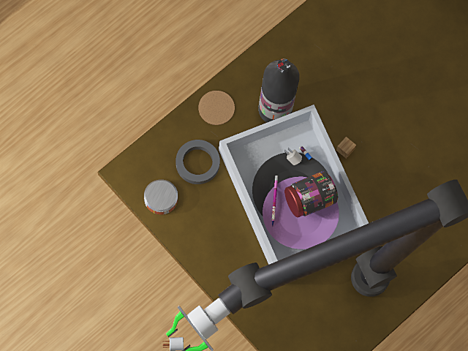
closer to camera (the bottle at (278, 90) vs point (1, 289)) = The bottle at (278, 90).
measured depth of the can at (161, 197) = 11 feet.
real distance the block at (346, 147) to the bottle at (278, 90) = 1 foot.
